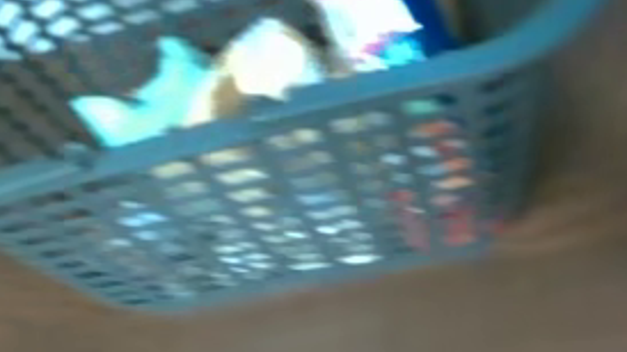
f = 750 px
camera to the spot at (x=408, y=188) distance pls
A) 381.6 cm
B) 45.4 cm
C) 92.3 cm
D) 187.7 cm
B
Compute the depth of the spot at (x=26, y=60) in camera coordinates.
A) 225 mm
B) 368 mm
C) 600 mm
C
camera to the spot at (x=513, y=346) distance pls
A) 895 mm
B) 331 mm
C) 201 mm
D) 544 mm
D
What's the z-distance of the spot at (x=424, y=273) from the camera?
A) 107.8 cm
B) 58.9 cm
B
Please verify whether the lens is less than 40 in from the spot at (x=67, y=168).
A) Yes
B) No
A
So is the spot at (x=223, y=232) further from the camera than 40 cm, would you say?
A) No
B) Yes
B
